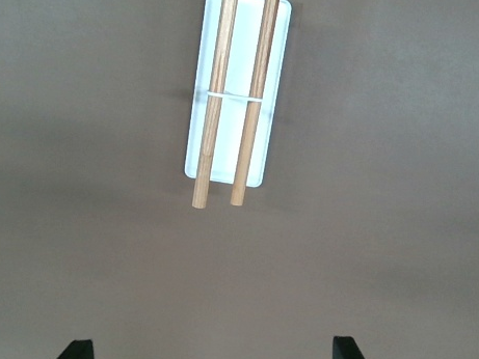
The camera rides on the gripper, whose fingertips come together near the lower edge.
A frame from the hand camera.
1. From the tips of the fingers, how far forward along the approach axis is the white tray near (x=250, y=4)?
approx. 0.354 metres
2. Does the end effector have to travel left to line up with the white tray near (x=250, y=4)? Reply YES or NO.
NO
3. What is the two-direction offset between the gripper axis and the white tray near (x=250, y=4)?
right: 0.022 metres; up: 0.265 metres
